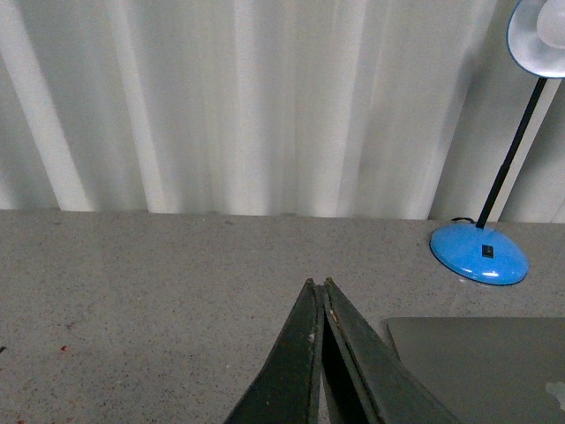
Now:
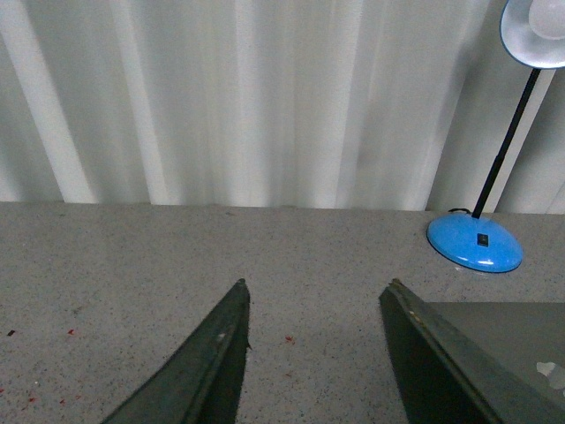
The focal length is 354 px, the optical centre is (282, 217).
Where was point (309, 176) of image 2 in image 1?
[310, 184]
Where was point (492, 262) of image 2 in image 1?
[497, 274]
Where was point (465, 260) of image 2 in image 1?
[469, 271]
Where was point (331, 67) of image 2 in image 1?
[333, 74]
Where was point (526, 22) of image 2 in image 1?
[534, 30]
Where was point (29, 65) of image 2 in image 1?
[24, 71]
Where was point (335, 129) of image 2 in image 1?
[336, 137]
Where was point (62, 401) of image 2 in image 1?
[52, 423]
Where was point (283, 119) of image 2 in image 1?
[284, 127]
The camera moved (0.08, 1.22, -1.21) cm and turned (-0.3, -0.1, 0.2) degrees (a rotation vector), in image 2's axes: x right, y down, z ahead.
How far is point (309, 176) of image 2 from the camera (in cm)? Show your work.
Match in image 1: (310, 184)
Lens distortion: small
With the camera's turn undone = (310, 184) rotated by (0.3, 0.1, -0.2) degrees = (311, 182)
Parallax in y = 182 - 176 = 6 px, too small to triangulate
Depth by eye: about 61.0 cm
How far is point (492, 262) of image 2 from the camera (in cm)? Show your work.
Match in image 1: (497, 274)
Lens distortion: small
With the camera's turn undone = (497, 274) rotated by (0.3, 0.1, -0.2) degrees = (498, 271)
Parallax in y = 271 - 262 = 9 px, too small to triangulate
Depth by eye: about 50.0 cm
